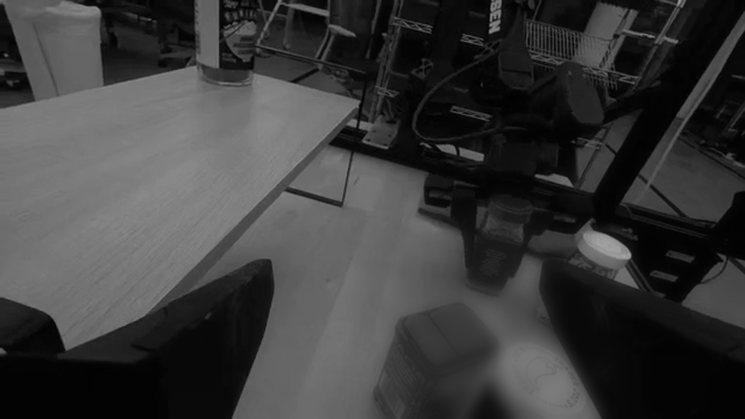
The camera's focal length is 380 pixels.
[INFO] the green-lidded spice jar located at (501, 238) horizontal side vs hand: Right.
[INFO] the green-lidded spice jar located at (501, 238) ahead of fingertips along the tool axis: 0.27 metres.
